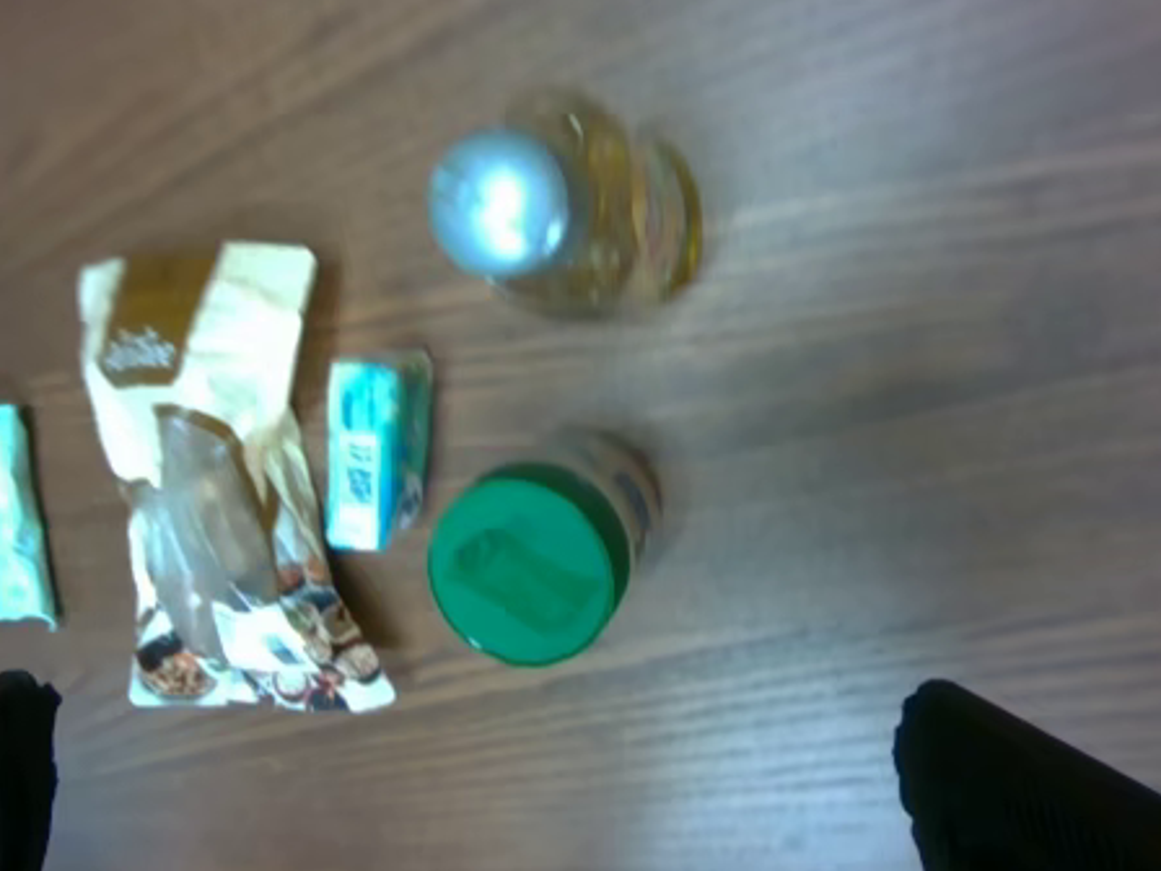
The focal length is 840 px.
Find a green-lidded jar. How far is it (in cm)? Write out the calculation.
Location: (542, 532)
Opposite edges: (456, 499), (628, 585)
Size in the image = sqrt((628 - 456)^2 + (585 - 499)^2) = 192 px
Real size: about 6.2 cm
Distance from the camera = focal length * real size / size in the image = 840 * 6.2 / 192 = 27.1 cm
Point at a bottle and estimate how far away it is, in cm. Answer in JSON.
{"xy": [566, 203], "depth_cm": 17.3}
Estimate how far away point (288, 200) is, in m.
0.38
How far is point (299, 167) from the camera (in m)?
0.37
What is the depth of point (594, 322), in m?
0.34
